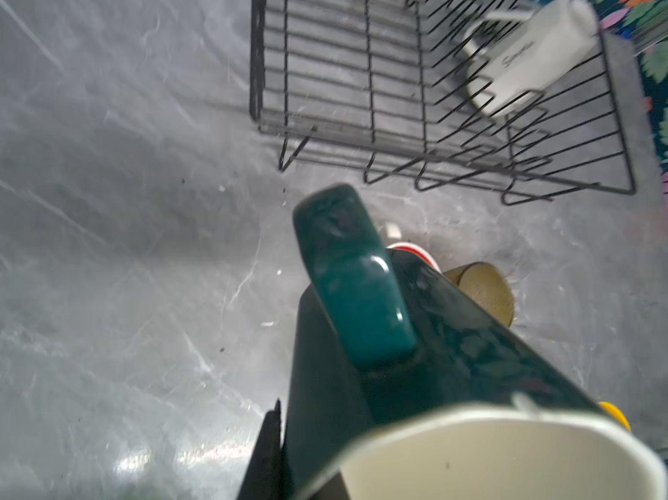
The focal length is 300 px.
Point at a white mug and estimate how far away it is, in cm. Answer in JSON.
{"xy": [552, 42], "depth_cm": 33.2}
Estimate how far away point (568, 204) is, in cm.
48.2
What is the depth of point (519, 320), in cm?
41.5
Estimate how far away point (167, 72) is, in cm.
32.8
